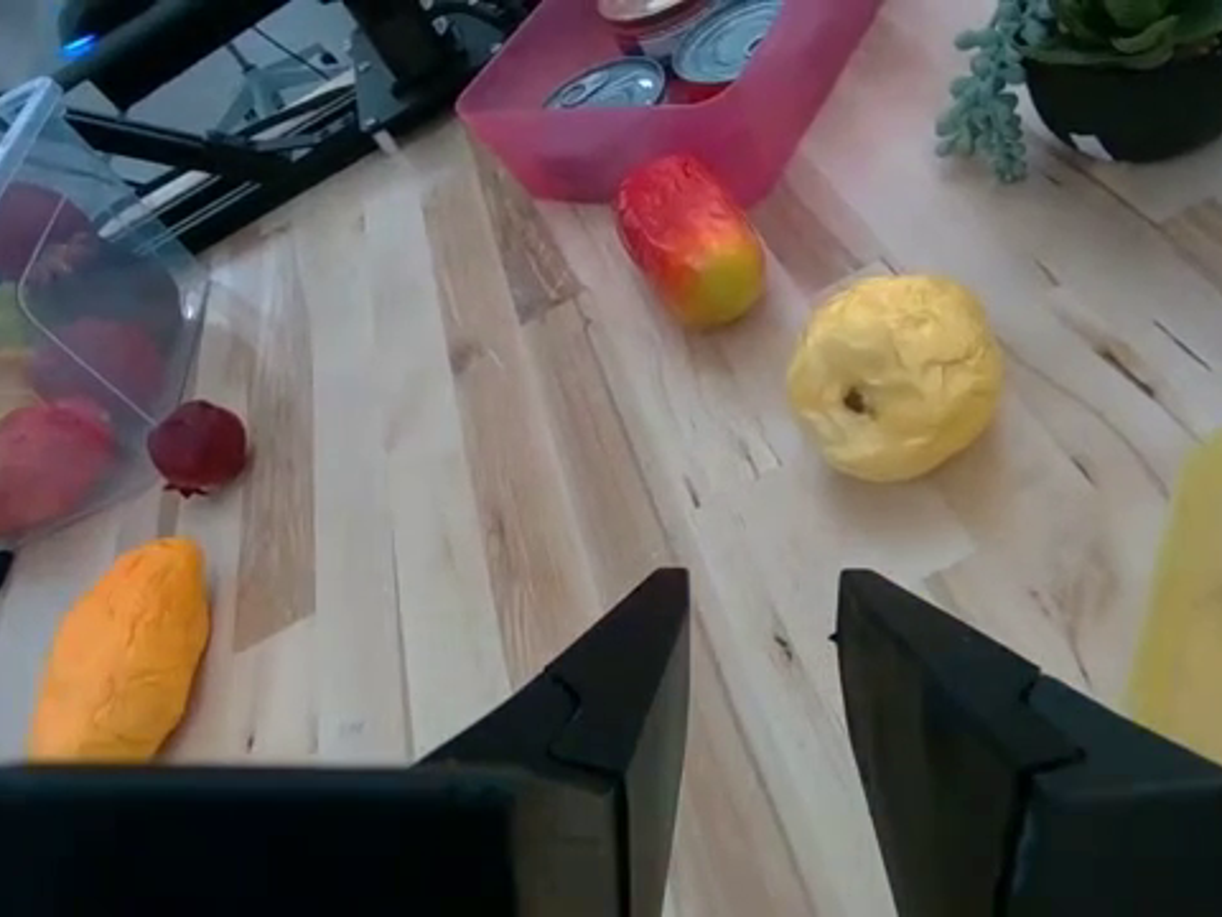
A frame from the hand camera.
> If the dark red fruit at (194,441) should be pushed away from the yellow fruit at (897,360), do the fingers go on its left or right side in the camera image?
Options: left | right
right
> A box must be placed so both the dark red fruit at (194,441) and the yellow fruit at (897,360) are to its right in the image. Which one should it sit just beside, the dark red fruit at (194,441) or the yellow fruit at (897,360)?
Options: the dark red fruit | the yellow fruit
the dark red fruit
